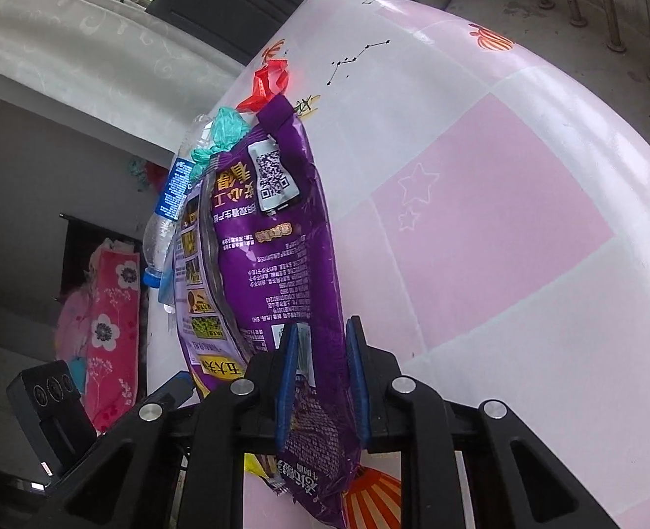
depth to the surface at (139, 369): 174.6 cm
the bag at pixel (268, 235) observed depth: 13.0 cm
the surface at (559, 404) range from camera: 7.8 cm
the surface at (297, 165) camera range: 12.1 cm
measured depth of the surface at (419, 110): 16.5 cm
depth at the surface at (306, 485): 12.0 cm
